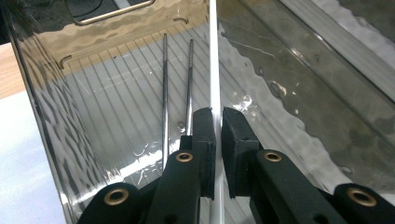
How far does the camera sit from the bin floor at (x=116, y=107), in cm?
18.7 centimetres
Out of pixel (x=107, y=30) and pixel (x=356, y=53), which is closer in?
pixel (x=107, y=30)
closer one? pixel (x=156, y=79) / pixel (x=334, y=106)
pixel (x=334, y=106)
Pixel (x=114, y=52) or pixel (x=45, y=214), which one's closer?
pixel (x=45, y=214)
